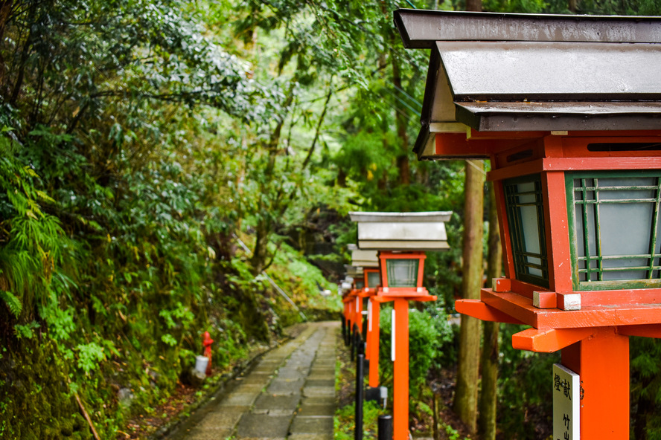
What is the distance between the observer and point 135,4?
5.28m

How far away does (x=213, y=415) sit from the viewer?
6.94 meters

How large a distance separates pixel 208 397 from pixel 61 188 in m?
4.27

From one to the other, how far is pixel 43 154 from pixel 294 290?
58.4 ft

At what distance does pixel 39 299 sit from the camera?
15.3 feet

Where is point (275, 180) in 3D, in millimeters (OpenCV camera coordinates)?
(-1324, -933, 10320)

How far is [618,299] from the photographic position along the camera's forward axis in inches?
90.0

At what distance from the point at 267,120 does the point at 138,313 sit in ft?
12.4

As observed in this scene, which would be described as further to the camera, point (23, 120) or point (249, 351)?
point (249, 351)

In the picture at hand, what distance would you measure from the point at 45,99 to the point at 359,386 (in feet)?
18.7

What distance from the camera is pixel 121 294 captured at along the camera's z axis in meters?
6.70

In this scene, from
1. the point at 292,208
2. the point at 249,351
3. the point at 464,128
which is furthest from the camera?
the point at 292,208

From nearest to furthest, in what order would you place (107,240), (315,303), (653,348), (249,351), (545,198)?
(545,198)
(653,348)
(107,240)
(249,351)
(315,303)

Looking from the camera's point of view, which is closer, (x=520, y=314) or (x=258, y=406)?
(x=520, y=314)

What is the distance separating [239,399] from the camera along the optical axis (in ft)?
25.8

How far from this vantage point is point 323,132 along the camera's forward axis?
588 inches

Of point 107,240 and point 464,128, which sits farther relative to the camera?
point 107,240

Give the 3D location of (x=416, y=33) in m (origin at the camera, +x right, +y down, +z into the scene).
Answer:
(0.53, -1.16, 2.68)

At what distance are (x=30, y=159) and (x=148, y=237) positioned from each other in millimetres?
3242

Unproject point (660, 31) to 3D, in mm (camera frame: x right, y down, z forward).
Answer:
(2020, -1155, 2645)

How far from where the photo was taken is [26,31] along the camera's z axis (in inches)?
227

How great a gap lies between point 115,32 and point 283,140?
8522mm

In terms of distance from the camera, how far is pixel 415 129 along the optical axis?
46.5 feet
